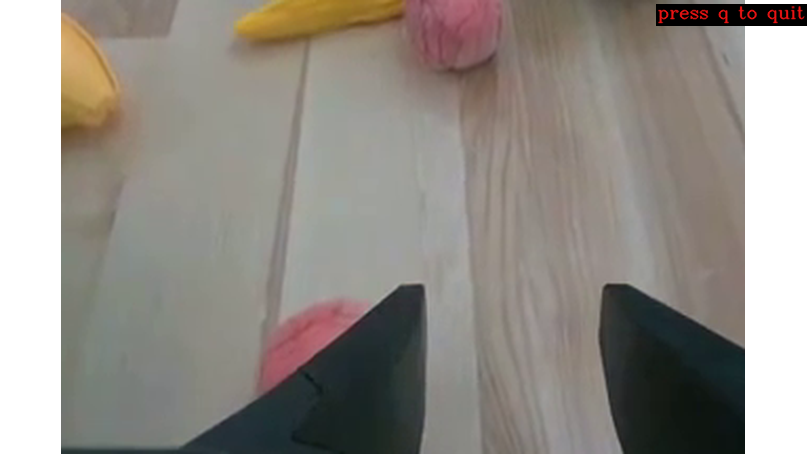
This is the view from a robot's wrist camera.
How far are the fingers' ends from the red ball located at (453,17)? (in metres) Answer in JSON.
{"value_m": 0.101}

